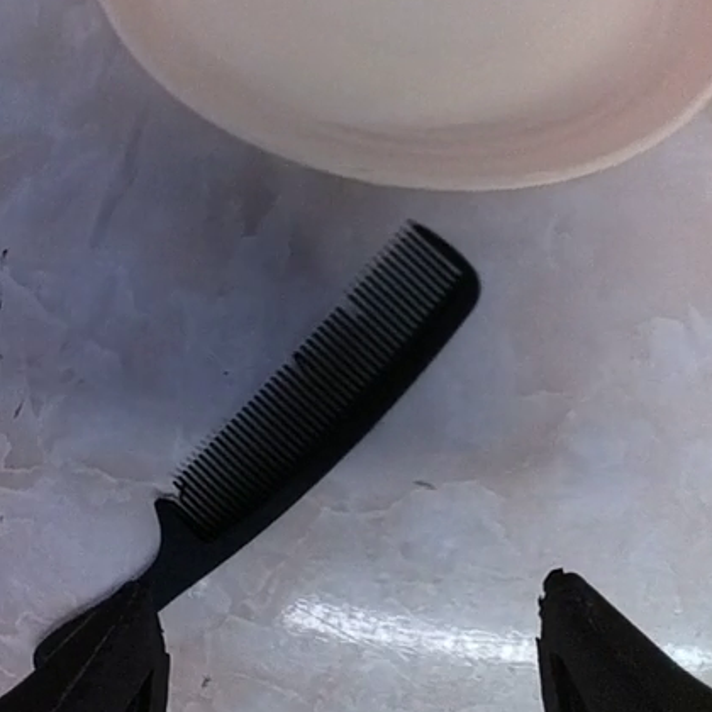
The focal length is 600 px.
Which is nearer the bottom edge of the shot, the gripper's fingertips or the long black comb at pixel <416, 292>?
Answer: The gripper's fingertips.
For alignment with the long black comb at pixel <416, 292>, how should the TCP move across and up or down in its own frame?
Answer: Right: 1.8 centimetres, up: 2.3 centimetres.
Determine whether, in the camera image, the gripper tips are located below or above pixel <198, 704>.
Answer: Above.
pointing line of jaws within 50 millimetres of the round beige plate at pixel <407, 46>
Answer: No.
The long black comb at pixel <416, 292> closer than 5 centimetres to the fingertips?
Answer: No.
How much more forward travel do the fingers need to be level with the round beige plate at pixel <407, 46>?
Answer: 11.0 centimetres.
